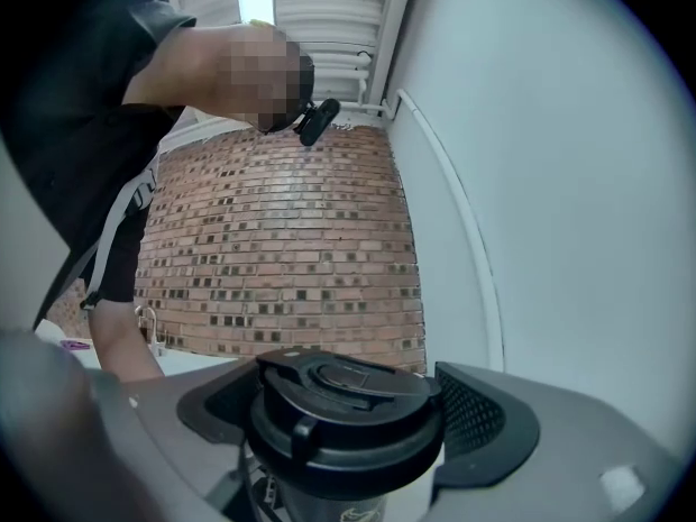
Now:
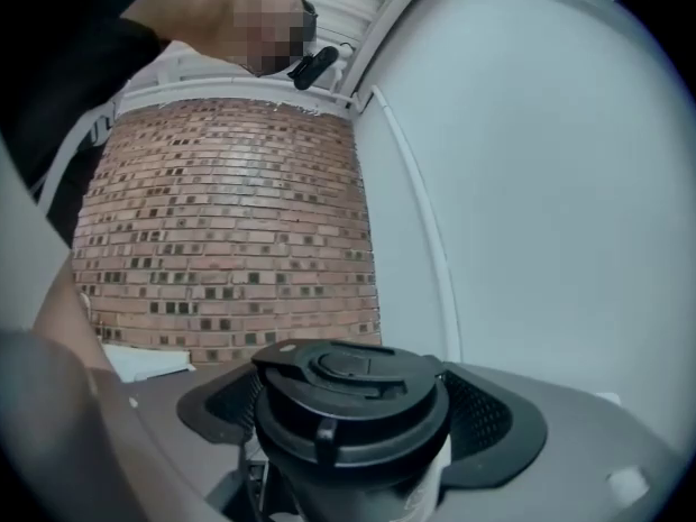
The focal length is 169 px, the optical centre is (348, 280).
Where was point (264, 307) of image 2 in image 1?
[310, 321]
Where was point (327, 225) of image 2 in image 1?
[369, 240]
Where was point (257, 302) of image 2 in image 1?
[304, 317]
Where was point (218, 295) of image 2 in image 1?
[270, 311]
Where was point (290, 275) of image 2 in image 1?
[334, 292]
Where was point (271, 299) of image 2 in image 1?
[317, 314]
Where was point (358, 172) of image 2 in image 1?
[398, 181]
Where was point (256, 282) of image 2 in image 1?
[304, 298]
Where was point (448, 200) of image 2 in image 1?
[491, 208]
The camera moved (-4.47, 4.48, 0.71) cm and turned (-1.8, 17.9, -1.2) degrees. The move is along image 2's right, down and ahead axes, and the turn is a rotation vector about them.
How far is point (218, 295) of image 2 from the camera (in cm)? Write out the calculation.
In image 1: (270, 311)
Lens distortion: too large to triangulate
Depth by eye ≈ 55.7 cm
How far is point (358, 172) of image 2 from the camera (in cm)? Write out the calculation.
In image 1: (398, 181)
Lens distortion: too large to triangulate
Depth by eye ≈ 96.5 cm
